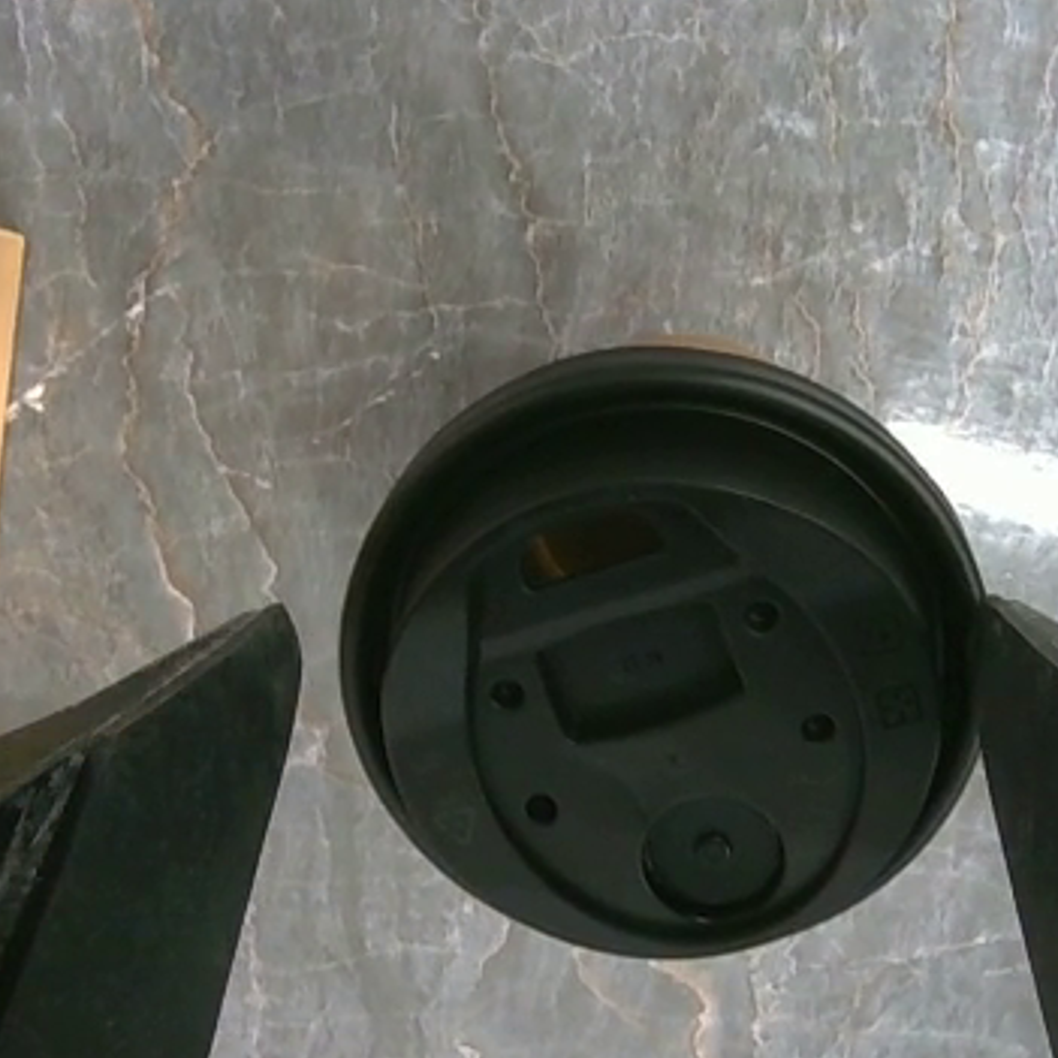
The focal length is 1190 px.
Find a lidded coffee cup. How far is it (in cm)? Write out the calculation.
Location: (658, 691)
Opposite edges: (342, 649), (972, 649)
Size in pixels = 972 - 342 = 630 px
Actual size ≈ 8.2 cm
Depth = focal length × actual size / size in pixels = 1190 × 8.2 / 630 = 15.5 cm
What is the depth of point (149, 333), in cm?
24.5
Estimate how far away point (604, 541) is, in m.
0.143
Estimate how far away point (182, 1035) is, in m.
0.114
